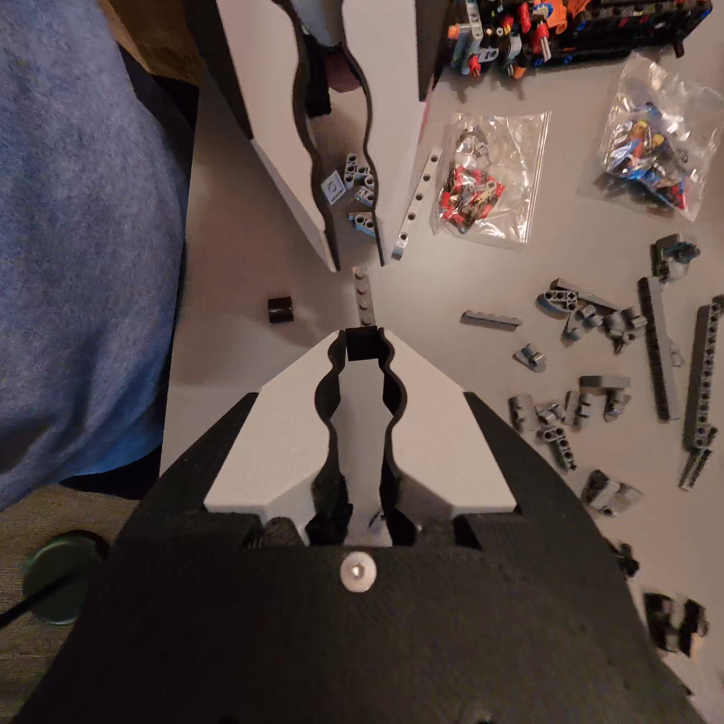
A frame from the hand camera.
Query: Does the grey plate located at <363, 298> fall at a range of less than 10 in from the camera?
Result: yes
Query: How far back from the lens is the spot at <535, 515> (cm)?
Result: approximately 6.2 cm
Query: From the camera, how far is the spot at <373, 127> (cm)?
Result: approximately 12.1 cm
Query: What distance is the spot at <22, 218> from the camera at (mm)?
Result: approximately 134 mm
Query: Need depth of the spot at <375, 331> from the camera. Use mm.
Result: approximately 149 mm
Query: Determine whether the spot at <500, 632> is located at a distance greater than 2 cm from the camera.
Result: yes
